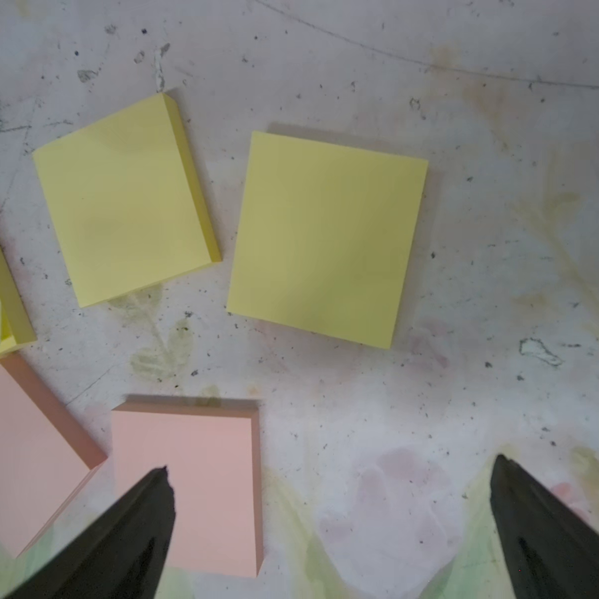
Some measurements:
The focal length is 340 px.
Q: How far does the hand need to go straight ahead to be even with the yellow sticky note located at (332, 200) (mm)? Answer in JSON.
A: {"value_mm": 85}
